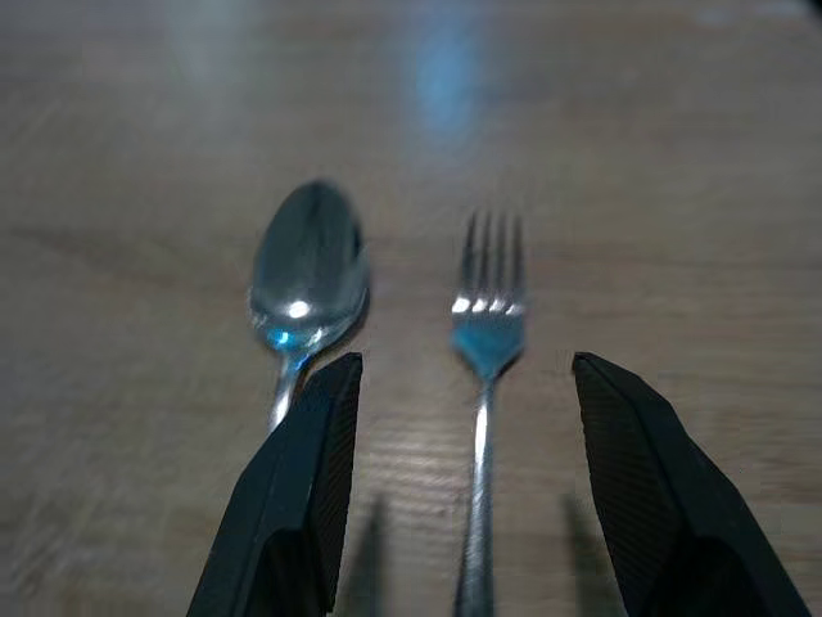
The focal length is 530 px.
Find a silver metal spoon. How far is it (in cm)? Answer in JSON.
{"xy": [306, 275], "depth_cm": 15.7}
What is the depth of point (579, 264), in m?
0.169
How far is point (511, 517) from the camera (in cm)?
12.4
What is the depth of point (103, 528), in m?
0.127
